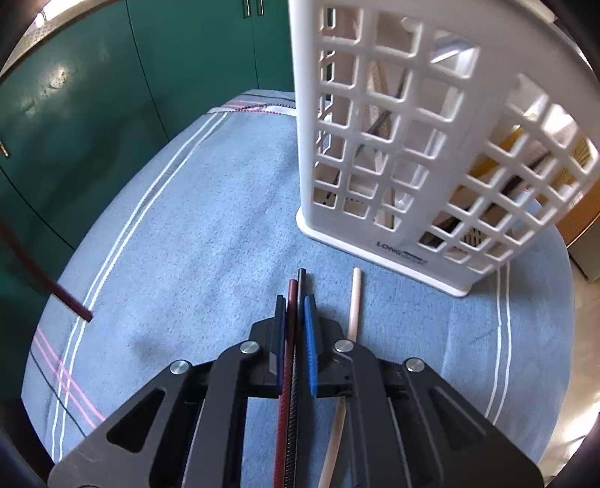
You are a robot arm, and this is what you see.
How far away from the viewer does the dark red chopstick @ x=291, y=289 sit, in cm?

13 cm

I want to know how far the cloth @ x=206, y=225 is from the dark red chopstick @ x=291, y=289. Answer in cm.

8 cm

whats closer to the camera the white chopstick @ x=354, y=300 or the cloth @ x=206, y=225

the white chopstick

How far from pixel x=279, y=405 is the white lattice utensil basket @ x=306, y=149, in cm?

12 cm

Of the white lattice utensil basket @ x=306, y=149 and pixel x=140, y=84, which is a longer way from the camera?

pixel x=140, y=84

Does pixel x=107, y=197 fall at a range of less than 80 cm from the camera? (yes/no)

yes

